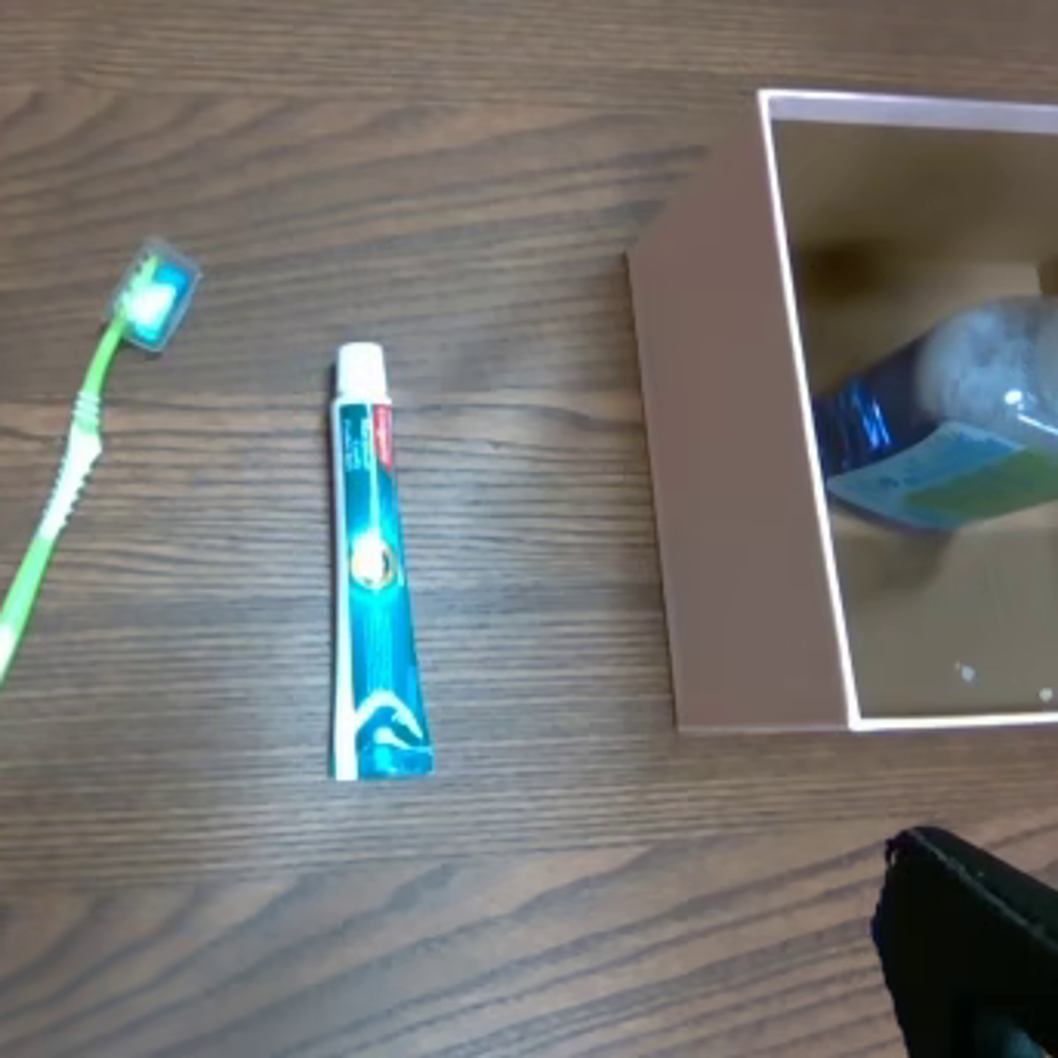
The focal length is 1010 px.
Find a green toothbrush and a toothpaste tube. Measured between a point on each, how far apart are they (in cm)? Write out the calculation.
Green toothbrush: pixel (155, 291), depth ≈ 34.4 cm
Toothpaste tube: pixel (380, 738), depth ≈ 32.2 cm
Gap in the image plane ≈ 16.7 cm
Depth gap = 34.4 - 32.2 = 2.2 cm
Straight-line distance = √(gap in the image plane² + depth gap²) = √(16.7² + 2.2²) = 16.8 cm
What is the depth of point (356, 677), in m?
0.326
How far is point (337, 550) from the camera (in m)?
0.344
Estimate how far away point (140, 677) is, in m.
0.325
